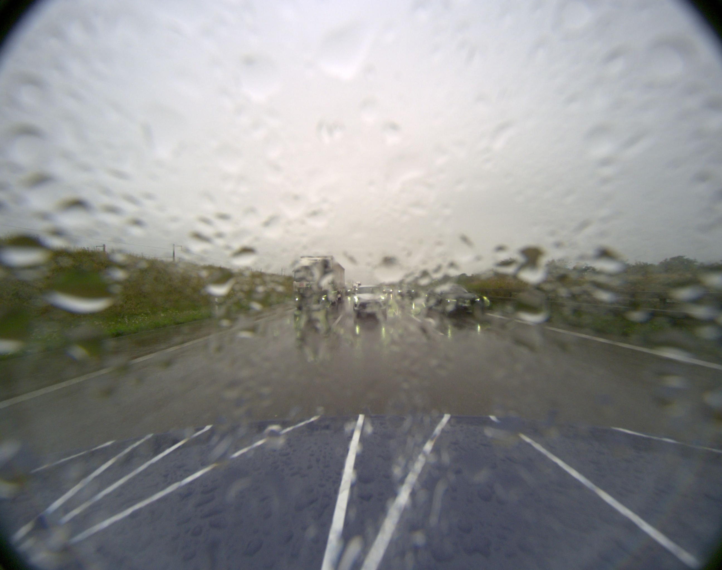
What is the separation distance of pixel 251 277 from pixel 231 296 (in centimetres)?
1174

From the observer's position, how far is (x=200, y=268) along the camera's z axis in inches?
1007

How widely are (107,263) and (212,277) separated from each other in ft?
31.3

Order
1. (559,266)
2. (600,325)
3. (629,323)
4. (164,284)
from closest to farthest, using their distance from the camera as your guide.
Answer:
(629,323)
(600,325)
(164,284)
(559,266)

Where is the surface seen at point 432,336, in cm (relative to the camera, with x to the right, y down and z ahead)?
(221, 154, 800)

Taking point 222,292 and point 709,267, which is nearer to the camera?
point 222,292

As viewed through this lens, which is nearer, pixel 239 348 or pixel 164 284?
pixel 239 348

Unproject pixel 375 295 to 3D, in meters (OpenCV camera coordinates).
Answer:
(0.79, 0.46, 14.95)

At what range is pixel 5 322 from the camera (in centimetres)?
888

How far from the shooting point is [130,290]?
15.1 m

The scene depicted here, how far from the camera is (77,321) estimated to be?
35.2ft

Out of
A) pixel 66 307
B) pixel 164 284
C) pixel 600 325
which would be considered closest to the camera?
pixel 600 325

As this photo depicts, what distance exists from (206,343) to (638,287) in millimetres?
13524

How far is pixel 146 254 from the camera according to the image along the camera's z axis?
19889 mm

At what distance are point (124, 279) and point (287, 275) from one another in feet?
140

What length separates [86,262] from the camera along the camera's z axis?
14.9 meters

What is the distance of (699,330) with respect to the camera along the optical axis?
5380 mm

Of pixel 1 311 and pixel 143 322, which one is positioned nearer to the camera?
pixel 1 311

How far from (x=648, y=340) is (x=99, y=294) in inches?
820

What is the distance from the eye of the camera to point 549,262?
7659cm

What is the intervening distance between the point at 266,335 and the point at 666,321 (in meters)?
11.0

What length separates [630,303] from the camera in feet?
27.1

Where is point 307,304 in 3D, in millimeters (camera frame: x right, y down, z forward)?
(-3873, 1131, 17707)
